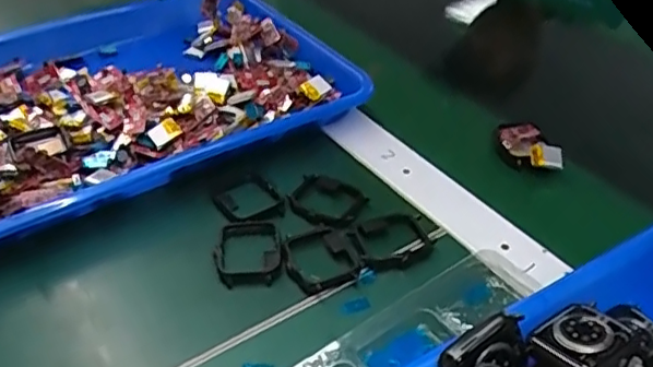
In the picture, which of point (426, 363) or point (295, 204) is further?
point (295, 204)

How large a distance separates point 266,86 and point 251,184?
0.269 feet

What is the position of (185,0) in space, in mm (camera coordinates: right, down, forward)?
(-133, -172, 604)

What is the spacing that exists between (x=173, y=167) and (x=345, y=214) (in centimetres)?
11.4

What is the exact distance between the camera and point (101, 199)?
387 mm

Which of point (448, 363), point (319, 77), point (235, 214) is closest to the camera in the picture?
point (448, 363)

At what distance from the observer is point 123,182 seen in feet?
1.267

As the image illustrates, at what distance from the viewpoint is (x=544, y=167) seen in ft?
1.470

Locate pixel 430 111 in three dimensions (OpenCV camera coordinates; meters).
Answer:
(0.248, -0.170, 1.525)

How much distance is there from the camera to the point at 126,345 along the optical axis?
327 millimetres

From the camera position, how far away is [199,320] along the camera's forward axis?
0.341m

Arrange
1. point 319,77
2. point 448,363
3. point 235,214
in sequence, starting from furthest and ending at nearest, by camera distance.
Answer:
point 319,77
point 235,214
point 448,363

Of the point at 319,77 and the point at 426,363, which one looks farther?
the point at 319,77

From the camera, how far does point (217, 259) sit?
36.8cm

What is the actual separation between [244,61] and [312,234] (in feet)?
0.605

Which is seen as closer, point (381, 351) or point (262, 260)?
point (381, 351)

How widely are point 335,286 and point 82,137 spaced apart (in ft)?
0.715

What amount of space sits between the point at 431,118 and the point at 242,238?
119.7 centimetres

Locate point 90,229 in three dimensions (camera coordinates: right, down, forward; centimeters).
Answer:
(-14.9, 2.9, 40.5)

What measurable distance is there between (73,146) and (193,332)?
6.75 inches

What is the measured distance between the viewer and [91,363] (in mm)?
315

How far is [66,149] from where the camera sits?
0.425 metres

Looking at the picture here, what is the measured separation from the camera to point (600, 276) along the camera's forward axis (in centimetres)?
31.5
